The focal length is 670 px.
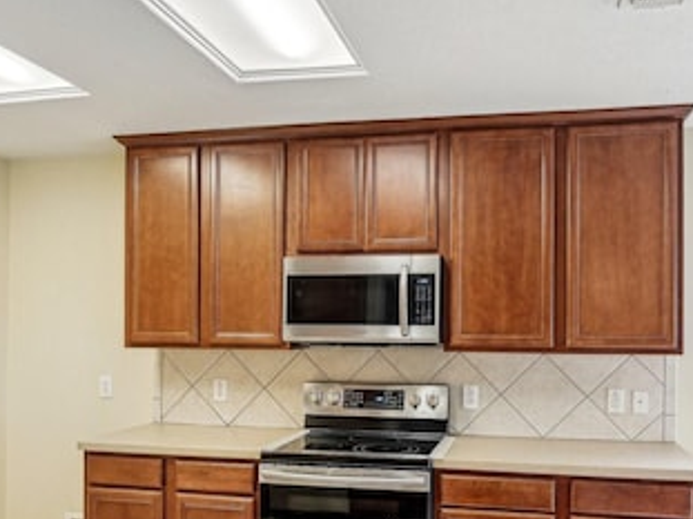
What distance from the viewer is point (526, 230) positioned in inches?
119

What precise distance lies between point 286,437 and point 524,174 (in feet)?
5.53

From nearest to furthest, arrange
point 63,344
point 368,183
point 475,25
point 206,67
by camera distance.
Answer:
point 475,25, point 206,67, point 368,183, point 63,344

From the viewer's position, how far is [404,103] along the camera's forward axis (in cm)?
297

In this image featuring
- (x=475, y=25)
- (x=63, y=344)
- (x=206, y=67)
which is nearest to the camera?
(x=475, y=25)

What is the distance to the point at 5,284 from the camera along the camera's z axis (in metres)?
4.16

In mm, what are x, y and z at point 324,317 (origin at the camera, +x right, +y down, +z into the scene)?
(-94, 280, 3137)

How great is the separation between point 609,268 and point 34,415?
334 cm

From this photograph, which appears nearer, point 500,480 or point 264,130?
point 500,480

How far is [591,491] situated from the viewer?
101 inches

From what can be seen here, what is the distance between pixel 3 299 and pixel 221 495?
2.04 meters

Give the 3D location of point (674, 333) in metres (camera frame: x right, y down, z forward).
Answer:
(1.44, 0.32, 2.80)

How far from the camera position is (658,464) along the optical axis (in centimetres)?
256

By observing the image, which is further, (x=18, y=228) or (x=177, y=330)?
(x=18, y=228)

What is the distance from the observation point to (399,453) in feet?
9.19

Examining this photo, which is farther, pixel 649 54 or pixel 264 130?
pixel 264 130

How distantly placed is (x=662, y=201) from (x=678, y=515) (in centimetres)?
133

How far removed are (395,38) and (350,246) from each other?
1.14 meters

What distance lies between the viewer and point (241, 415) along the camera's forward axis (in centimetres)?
362

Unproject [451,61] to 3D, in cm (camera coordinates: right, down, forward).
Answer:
(39, -71, 249)

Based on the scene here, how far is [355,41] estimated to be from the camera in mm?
2354

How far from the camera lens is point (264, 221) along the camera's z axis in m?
3.37

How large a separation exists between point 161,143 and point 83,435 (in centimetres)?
177
